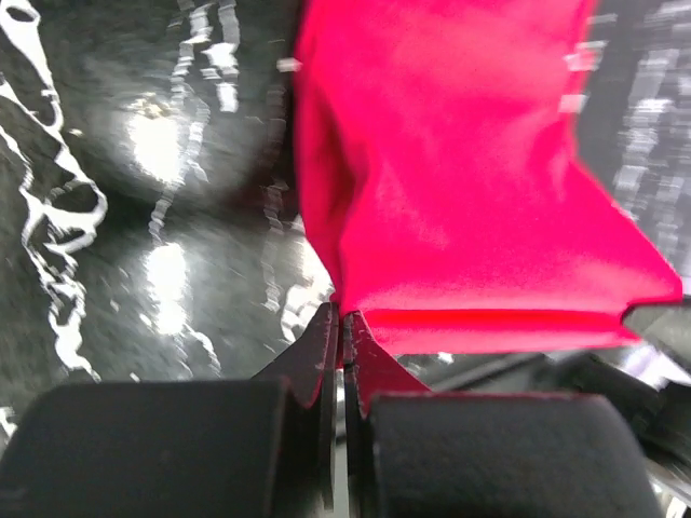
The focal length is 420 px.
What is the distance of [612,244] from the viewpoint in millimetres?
235

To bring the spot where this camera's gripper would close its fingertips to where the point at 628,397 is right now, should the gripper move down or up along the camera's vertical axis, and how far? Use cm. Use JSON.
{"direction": "down", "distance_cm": 11.7}

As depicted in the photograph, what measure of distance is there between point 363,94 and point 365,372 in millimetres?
148

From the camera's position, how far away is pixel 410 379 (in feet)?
0.27

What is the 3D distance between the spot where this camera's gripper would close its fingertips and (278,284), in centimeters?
8.2

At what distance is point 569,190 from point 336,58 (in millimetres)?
152

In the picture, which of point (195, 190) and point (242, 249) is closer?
point (195, 190)

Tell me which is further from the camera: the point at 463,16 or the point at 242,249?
the point at 463,16

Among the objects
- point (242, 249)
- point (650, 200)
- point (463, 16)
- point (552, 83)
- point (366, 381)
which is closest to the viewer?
point (366, 381)

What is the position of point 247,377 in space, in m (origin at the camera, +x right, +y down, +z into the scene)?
(-0.055, 0.063, 0.231)

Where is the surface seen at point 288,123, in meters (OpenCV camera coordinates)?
(-0.028, -0.066, 0.198)

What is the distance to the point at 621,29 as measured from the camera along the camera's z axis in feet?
1.05

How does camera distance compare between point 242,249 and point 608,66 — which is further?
point 608,66

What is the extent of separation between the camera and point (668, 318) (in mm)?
219

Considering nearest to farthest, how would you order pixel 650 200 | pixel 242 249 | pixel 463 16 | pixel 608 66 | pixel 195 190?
pixel 195 190 < pixel 242 249 < pixel 463 16 < pixel 608 66 < pixel 650 200

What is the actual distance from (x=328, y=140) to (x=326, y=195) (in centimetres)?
2.5

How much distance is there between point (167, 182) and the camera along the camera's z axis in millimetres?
177

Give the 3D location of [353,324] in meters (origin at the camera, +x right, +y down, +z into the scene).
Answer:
(0.002, 0.018, 0.123)

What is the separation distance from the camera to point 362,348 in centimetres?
10.3

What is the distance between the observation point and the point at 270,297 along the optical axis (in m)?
0.22

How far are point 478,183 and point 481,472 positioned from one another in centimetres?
20.3

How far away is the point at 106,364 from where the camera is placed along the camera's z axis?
0.19m

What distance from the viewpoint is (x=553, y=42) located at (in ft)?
0.87

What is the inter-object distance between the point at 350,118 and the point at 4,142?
0.427ft

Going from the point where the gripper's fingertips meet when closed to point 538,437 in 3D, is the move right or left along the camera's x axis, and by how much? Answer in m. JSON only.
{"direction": "right", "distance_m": 0.016}

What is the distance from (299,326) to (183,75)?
13.9 centimetres

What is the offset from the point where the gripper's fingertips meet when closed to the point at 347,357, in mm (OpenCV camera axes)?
(2, 3, -50)
